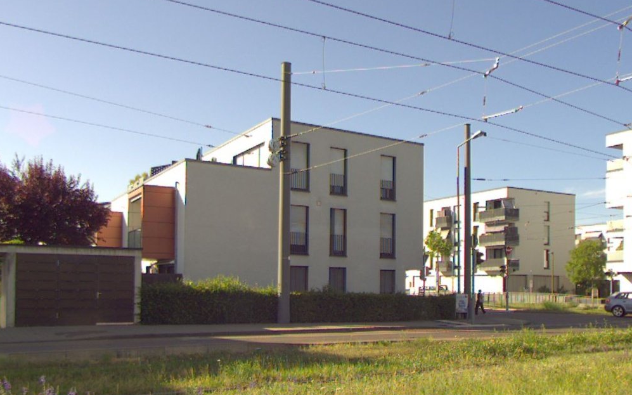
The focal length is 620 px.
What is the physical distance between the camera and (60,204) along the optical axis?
1047 inches

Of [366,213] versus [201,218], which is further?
[366,213]

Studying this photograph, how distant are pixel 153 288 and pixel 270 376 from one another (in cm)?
1321

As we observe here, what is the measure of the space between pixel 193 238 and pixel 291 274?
17.4ft

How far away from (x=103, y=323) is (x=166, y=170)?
34.9 feet

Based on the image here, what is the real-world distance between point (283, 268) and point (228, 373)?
14923mm

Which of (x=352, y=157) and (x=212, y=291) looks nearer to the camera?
(x=212, y=291)

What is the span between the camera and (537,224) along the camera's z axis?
3102 inches

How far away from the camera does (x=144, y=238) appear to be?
1061 inches

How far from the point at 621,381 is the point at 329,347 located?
6386mm

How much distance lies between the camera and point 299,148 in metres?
30.7

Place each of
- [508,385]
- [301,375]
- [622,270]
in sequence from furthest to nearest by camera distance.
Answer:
[622,270] > [301,375] > [508,385]

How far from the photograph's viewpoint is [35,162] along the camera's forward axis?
1118 inches

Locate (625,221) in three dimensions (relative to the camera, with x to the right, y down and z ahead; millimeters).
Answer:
(29769, 2282, 61361)

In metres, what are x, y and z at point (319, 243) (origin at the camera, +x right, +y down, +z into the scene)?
(0.15, 2.17, 30.49)

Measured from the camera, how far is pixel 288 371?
32.3 ft

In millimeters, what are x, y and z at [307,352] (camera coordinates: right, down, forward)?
(-187, 3056, 12599)

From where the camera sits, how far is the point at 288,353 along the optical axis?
40.7ft

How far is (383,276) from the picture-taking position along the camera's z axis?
3281cm

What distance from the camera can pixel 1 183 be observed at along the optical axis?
88.7 feet

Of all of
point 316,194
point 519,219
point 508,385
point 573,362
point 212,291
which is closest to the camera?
point 508,385

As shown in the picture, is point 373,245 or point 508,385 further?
point 373,245

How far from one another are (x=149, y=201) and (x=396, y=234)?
1320cm
